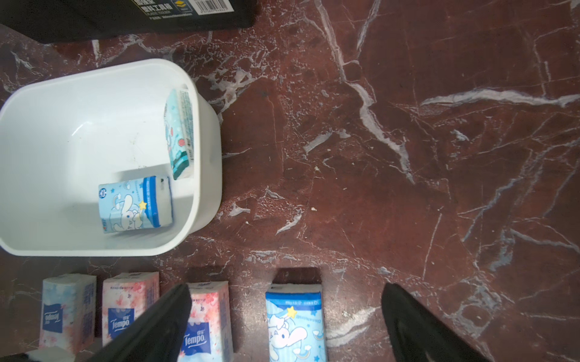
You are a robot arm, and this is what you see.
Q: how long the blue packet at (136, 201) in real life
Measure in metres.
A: 0.076 metres
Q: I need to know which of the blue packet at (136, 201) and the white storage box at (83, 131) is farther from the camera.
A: the white storage box
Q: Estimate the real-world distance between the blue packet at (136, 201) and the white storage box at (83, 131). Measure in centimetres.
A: 14.8 centimetres
